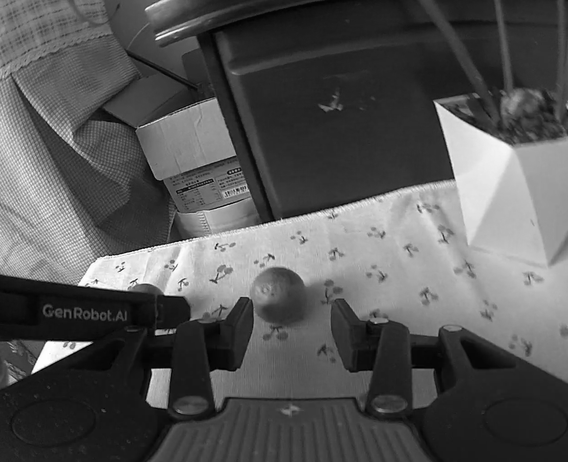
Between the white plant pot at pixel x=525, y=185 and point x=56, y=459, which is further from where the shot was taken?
the white plant pot at pixel x=525, y=185
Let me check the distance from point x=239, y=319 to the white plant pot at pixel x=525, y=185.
approximately 13.8 cm
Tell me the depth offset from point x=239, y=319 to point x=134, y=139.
approximately 26.6 cm
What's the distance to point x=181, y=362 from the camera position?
approximately 7.2 cm
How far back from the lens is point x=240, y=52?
approximately 19.1 cm
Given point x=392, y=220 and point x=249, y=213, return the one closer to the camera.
point x=392, y=220
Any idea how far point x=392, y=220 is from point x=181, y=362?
approximately 19.3 cm
